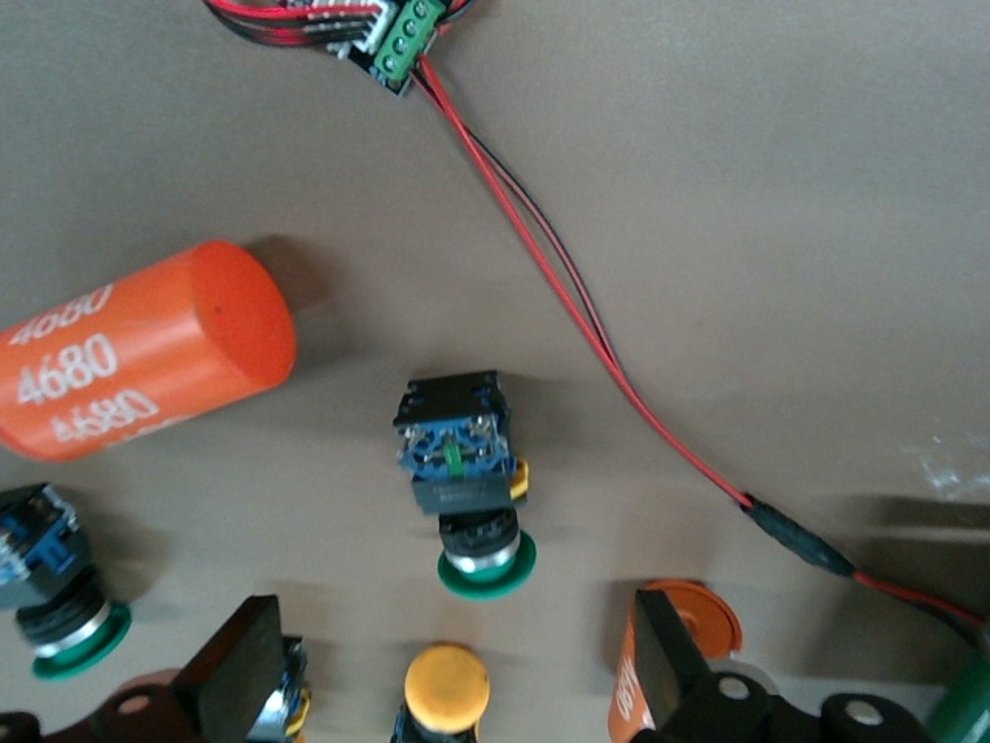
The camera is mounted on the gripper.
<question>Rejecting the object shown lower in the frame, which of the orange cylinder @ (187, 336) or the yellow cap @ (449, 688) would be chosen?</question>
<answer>the orange cylinder</answer>
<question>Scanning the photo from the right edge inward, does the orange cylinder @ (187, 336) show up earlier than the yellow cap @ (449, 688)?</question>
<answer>no</answer>
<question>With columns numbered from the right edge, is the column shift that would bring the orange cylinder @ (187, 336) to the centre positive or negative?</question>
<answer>negative</answer>
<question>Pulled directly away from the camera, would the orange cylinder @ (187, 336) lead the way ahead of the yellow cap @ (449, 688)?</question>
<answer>no</answer>
